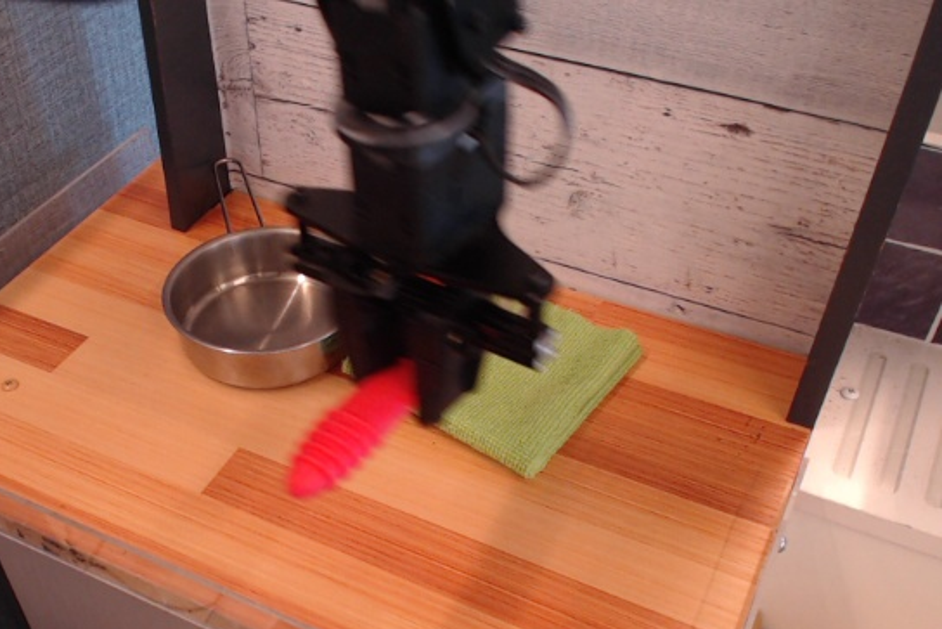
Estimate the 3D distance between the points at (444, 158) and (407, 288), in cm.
5.3
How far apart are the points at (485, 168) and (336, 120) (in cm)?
5.3
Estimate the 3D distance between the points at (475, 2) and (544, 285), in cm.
8.2
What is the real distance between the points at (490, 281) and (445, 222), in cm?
2.3
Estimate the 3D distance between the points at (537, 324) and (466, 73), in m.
0.079
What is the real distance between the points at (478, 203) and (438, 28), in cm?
6.8
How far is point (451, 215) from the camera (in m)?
0.319
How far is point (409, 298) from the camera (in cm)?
34.4
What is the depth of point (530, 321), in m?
0.319
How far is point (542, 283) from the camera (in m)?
0.312
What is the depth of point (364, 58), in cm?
28.2
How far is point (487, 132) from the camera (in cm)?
31.7
